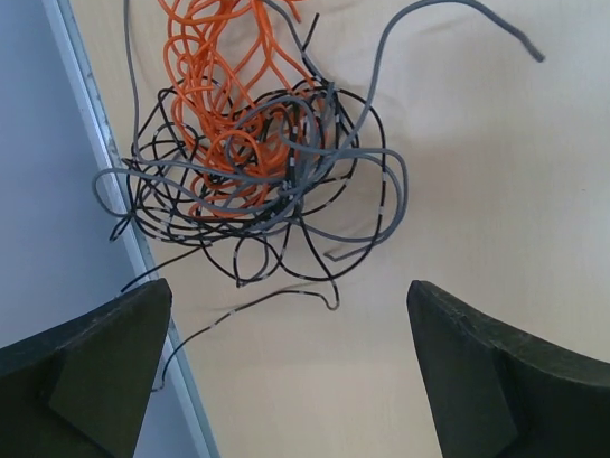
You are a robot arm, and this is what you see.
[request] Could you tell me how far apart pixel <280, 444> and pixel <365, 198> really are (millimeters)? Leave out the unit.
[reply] 167
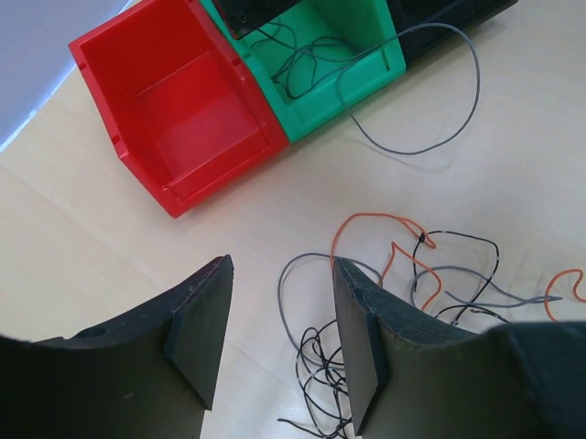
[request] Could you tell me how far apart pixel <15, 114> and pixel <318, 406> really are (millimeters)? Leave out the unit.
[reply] 447
